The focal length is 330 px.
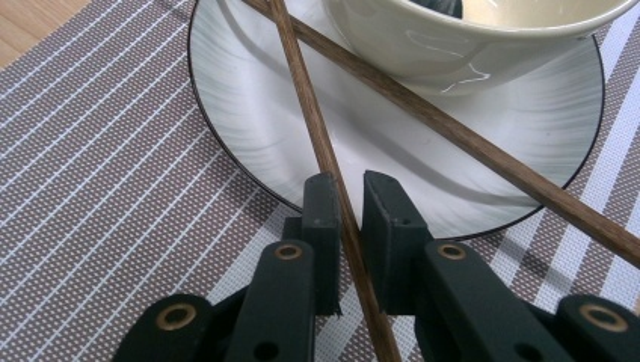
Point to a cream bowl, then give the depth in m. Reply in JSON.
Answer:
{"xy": [421, 38], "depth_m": 0.099}

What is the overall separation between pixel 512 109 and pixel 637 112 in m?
0.076

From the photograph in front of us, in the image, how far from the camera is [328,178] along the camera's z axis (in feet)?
0.316

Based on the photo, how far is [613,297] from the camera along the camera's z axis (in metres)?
0.140

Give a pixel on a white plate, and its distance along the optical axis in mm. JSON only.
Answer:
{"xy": [249, 113], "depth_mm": 146}

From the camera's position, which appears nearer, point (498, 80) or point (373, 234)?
point (373, 234)

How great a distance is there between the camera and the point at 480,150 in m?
0.119

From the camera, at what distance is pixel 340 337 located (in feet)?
0.425

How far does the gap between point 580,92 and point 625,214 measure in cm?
6.3

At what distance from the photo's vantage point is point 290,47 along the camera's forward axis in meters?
0.126

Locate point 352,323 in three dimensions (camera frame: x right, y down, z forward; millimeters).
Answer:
(13, 57, 131)

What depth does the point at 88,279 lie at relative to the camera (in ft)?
0.434

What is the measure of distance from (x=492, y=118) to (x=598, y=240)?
70mm

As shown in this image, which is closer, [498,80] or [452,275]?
[452,275]

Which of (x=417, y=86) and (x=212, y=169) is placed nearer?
(x=417, y=86)

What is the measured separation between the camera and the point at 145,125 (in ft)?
0.512

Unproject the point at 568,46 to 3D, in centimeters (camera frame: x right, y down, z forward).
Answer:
(7.8, -4.2, 10.2)

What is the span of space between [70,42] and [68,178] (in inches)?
3.01

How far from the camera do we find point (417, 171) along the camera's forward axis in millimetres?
147
